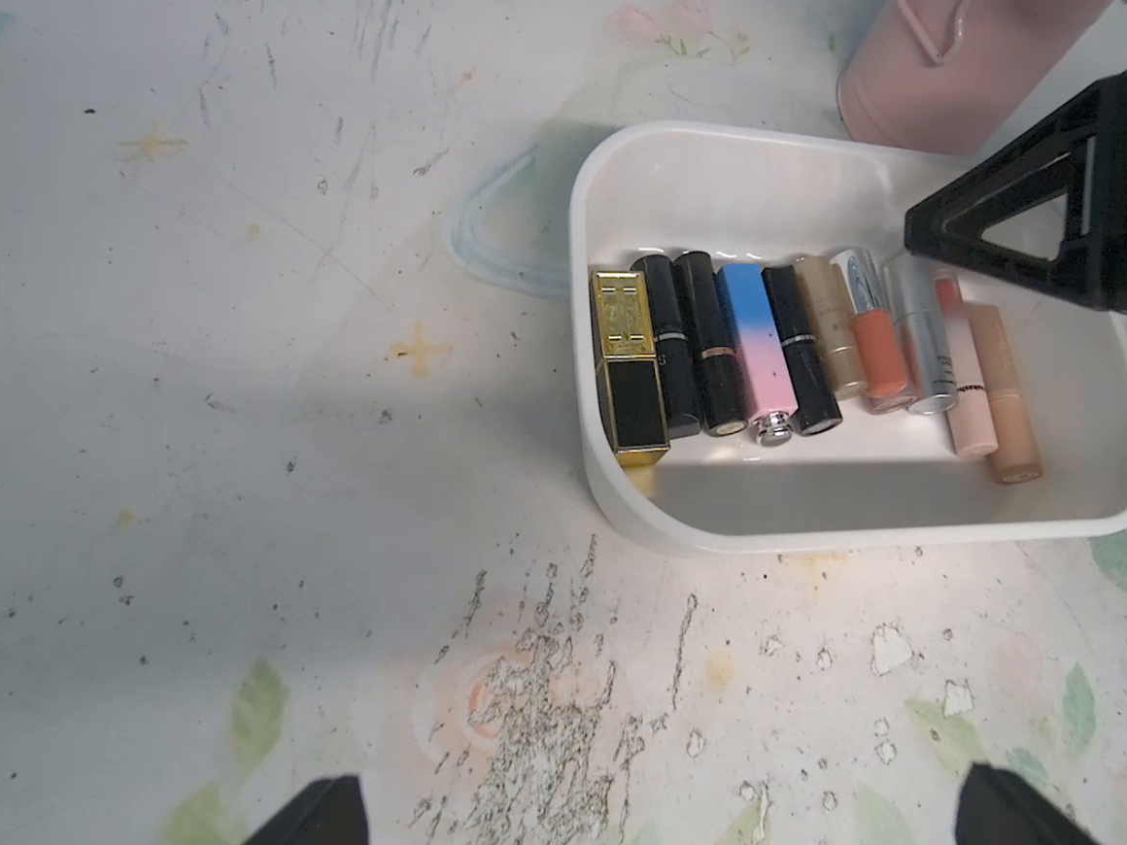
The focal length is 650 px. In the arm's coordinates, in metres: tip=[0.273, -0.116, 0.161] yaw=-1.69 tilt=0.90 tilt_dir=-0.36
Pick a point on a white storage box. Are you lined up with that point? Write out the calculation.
White storage box: at (755, 137)
Going straight down, the gripper lands at: (534, 740)
Gap right in the image ~ 0.069 m
Gap up in the image ~ 0.215 m
Image right, in the arm's axes = (cos(yaw), sin(yaw)) = (cos(-1.69), sin(-1.69)) = (-0.119, -0.993)
Image up, in the arm's axes = (-sin(yaw), cos(yaw)) = (0.993, -0.119)
Move = gap right * image right + gap up * image up = 0.069 * (-0.119, -0.993) + 0.215 * (0.993, -0.119) = (0.205, -0.094) m
Target = tip + move = (0.273, -0.116) + (0.205, -0.094) = (0.478, -0.210) m
Length of the move = sqrt(0.205**2 + (-0.094)**2) = 0.226 m
Lined up (within 0.02 m)? 0.226 >= 0.02, so no
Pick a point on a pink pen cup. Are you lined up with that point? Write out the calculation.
Pink pen cup: at (949, 45)
Going straight down, the gripper lands at: (534, 740)
Gap right in the image ~ 0.171 m
Gap up in the image ~ 0.285 m
Image right, in the arm's axes = (cos(yaw), sin(yaw)) = (cos(-1.69), sin(-1.69)) = (-0.119, -0.993)
Image up, in the arm's axes = (-sin(yaw), cos(yaw)) = (0.993, -0.119)
Move = gap right * image right + gap up * image up = 0.171 * (-0.119, -0.993) + 0.285 * (0.993, -0.119) = (0.263, -0.204) m
Target = tip + move = (0.273, -0.116) + (0.263, -0.204) = (0.536, -0.320) m
Length of the move = sqrt(0.263**2 + (-0.204)**2) = 0.333 m
Lined up (within 0.02 m)? 0.333 >= 0.02, so no
